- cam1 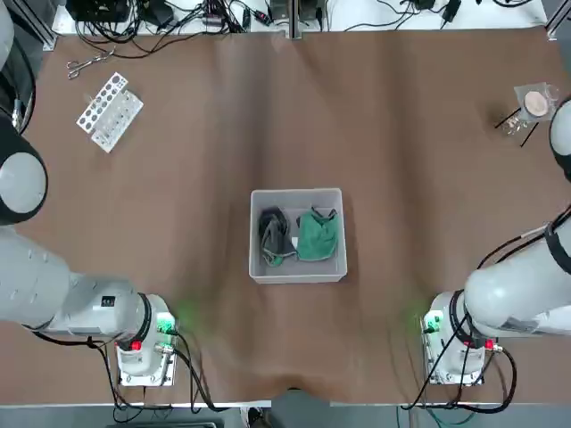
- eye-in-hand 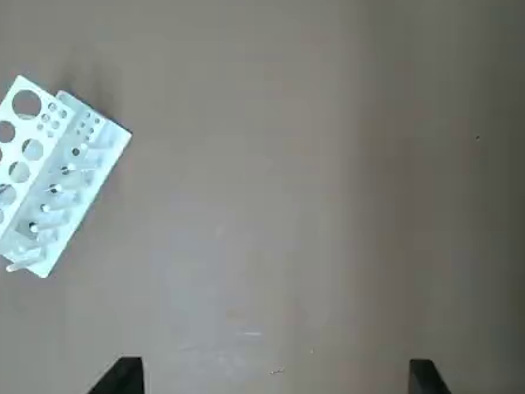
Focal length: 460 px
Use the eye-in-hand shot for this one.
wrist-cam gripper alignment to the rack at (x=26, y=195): 29 cm left, then 3 cm up
